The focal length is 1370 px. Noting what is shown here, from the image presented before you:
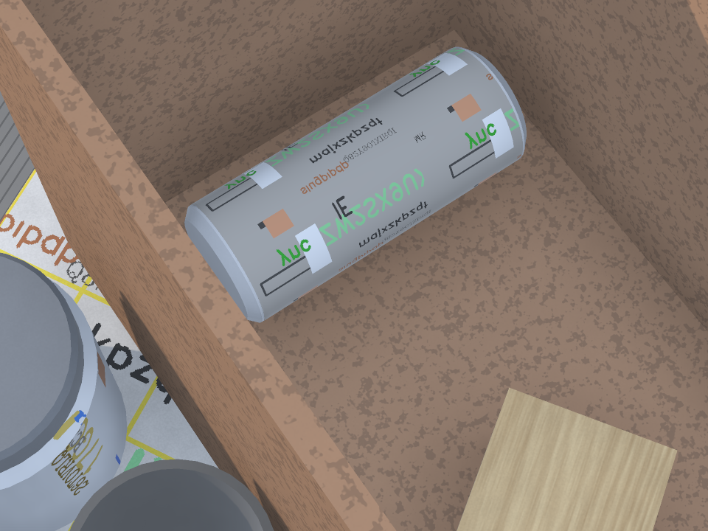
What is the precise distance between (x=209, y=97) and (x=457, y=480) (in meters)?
0.175

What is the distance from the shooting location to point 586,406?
0.539 metres

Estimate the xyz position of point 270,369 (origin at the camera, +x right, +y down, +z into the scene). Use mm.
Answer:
(-19, 24, 315)

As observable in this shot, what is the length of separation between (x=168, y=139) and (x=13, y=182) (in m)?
0.844

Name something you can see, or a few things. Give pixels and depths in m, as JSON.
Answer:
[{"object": "can", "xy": [358, 181], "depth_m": 0.519}]

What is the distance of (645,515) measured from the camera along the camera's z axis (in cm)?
46.1

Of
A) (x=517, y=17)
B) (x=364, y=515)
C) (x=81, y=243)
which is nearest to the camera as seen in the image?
(x=364, y=515)

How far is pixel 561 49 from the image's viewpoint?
52.7 centimetres

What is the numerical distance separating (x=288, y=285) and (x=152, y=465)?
114 mm

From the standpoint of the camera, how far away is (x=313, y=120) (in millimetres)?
588

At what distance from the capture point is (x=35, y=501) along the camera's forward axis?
0.474 metres

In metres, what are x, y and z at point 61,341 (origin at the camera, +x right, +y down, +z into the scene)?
(-0.095, 0.025, 0.448)

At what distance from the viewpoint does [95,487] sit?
20.00 inches

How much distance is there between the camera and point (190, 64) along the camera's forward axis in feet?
1.626

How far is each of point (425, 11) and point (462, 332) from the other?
13.6cm

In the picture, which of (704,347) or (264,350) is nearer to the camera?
(264,350)

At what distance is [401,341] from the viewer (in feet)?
1.801

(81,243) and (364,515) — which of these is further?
(81,243)
